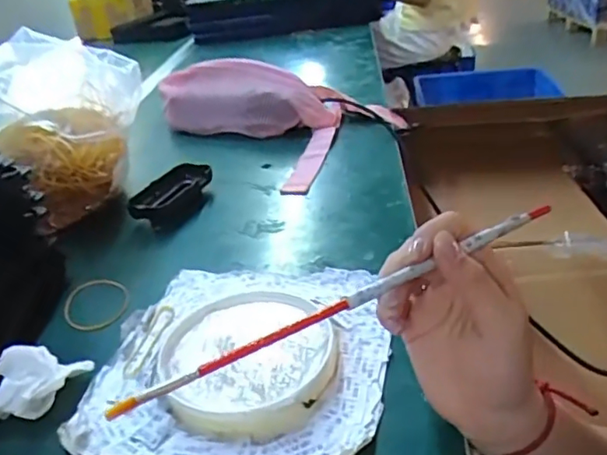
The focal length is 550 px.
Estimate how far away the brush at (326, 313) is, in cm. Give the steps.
Edge pixels: (105, 417), (550, 207)
Real span parallel to the image plane ≈ 23.8 cm
Span in pixels = √((550 - 105)² + (417 - 207)²) = 492 px
Depth = focal length · real span / span in pixels = 550 · 23.8 / 492 = 26.6 cm
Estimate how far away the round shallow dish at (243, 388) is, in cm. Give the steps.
Edge pixels: (157, 364), (337, 364)
Real span parallel to the image plane ≈ 12.5 cm
Span in pixels = 337 - 157 = 180 px
Depth = focal length · real span / span in pixels = 550 · 12.5 / 180 = 38.2 cm
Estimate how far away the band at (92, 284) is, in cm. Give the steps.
Edge pixels: (64, 304), (128, 304)
Real span parallel to the image plane ≈ 5.6 cm
Span in pixels = 128 - 64 = 64 px
Depth = focal length · real span / span in pixels = 550 · 5.6 / 64 = 48.1 cm
